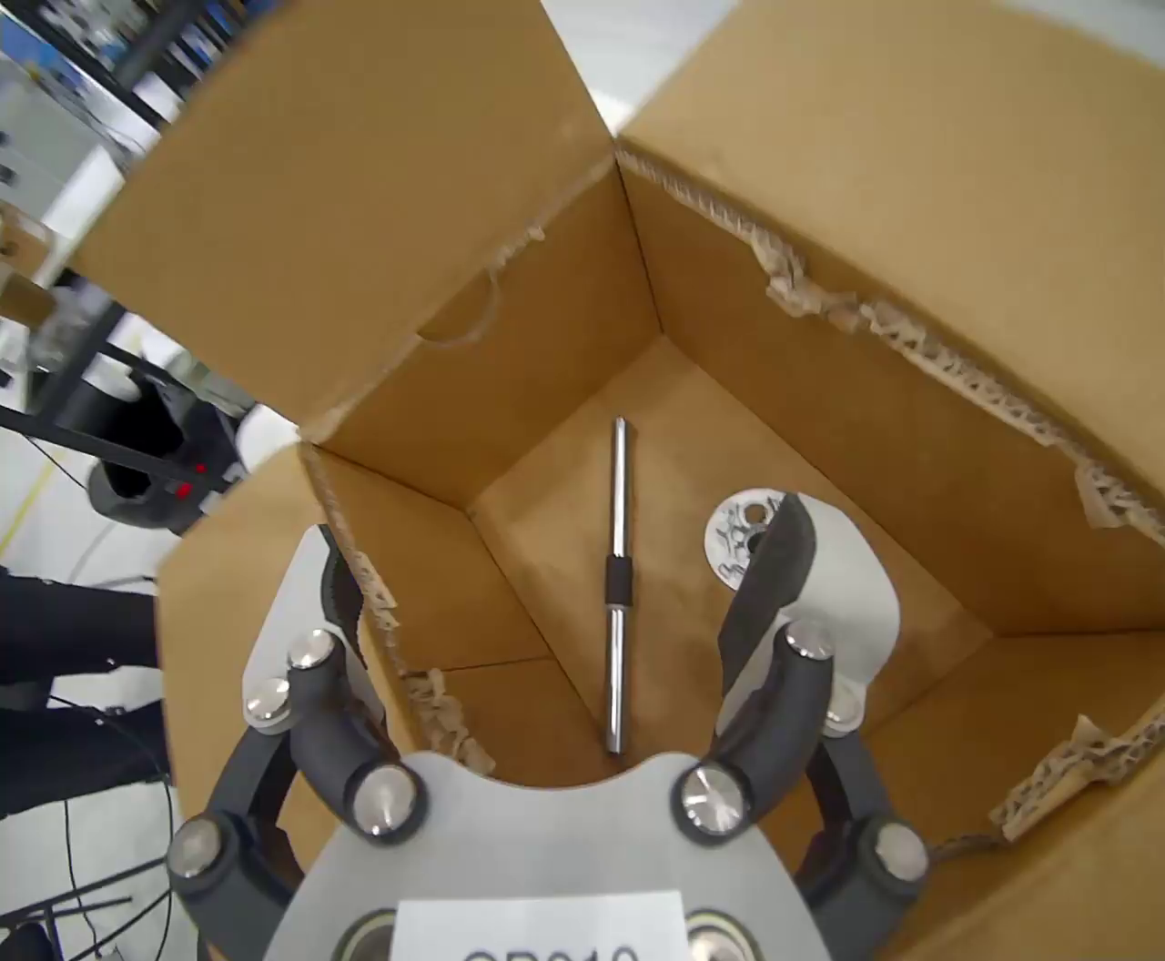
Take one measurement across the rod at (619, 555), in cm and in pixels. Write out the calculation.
Real size: about 21.6 cm
Edge pixels: (612, 753), (625, 419)
Size in pixels = sqrt((625 - 612)^2 + (753 - 419)^2) = 334 px
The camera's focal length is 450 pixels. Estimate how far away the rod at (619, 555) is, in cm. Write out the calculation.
Distance from the camera = focal length * real size / size in pixels = 450 * 21.6 / 334 = 29.1 cm
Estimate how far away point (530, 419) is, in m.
0.338
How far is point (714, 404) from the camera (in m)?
0.317
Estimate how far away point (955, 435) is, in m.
0.151
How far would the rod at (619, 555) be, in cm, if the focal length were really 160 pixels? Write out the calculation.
Distance from the camera = focal length * real size / size in pixels = 160 * 21.6 / 334 = 10.3 cm
